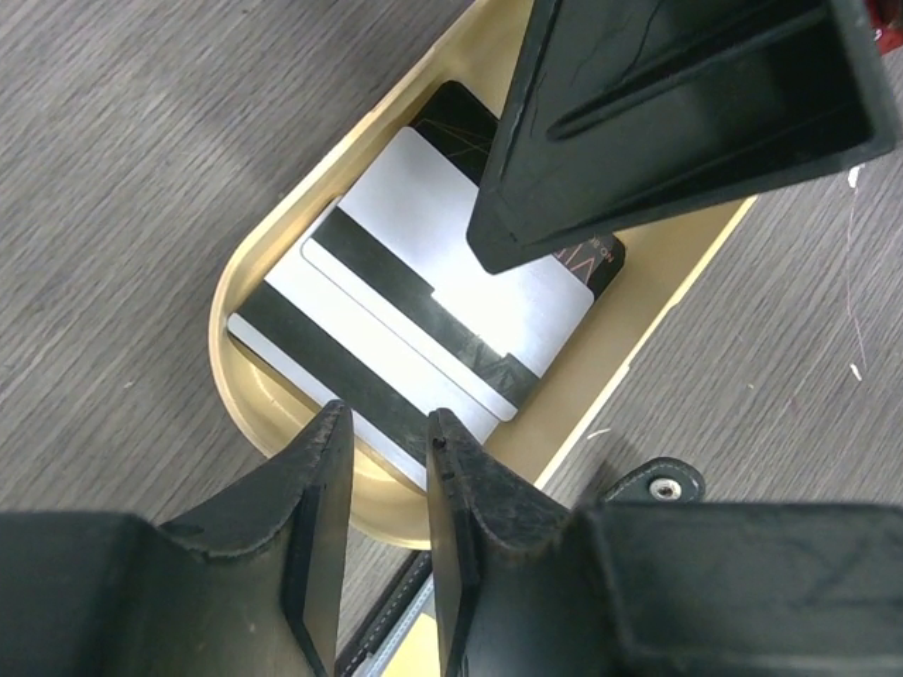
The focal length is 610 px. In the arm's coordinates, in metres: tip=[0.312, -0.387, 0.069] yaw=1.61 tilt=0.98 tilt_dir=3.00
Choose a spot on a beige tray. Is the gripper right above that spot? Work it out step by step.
Beige tray: pixel (672, 246)
Where the gripper would land: (350, 409)
Offset right in the picture: about 0.095 m
Offset up in the picture: about 0.051 m
Picture right, in the arm's axes = (cos(yaw), sin(yaw)) = (cos(1.61), sin(1.61)) = (-0.039, 0.999)
Picture up, in the arm's axes = (-sin(yaw), cos(yaw)) = (-0.999, -0.039)
Move = offset right * picture right + offset up * picture up = 0.095 * (-0.039, 0.999) + 0.051 * (-0.999, -0.039) = (-0.055, 0.093) m
Target = tip + move = (0.312, -0.387) + (-0.055, 0.093) = (0.257, -0.294) m
Length of the move = sqrt((-0.055)^2 + 0.093^2) = 0.108 m
Lined up (within 0.02 m)? 0.108 >= 0.02, so no
